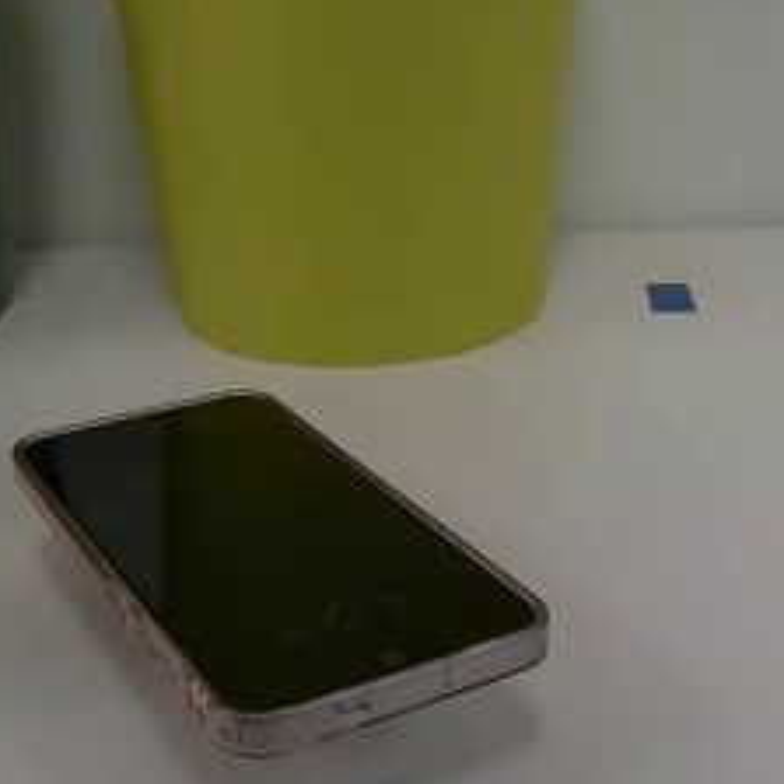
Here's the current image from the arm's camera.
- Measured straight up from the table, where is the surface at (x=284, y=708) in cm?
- 4.0 centimetres.
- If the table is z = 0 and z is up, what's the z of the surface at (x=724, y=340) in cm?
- 0.0 centimetres.
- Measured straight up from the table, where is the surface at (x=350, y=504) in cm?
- 3.9 centimetres.
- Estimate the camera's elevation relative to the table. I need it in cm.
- 20.0 centimetres.
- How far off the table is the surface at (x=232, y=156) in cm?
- 8.1 centimetres.
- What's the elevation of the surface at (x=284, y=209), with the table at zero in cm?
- 6.2 centimetres.
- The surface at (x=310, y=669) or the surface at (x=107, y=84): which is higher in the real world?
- The surface at (x=107, y=84).
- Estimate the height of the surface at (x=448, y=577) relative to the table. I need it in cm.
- 3.9 centimetres.
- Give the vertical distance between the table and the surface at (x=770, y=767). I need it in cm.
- 0.0 centimetres.
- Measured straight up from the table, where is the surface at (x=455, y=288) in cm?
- 2.7 centimetres.
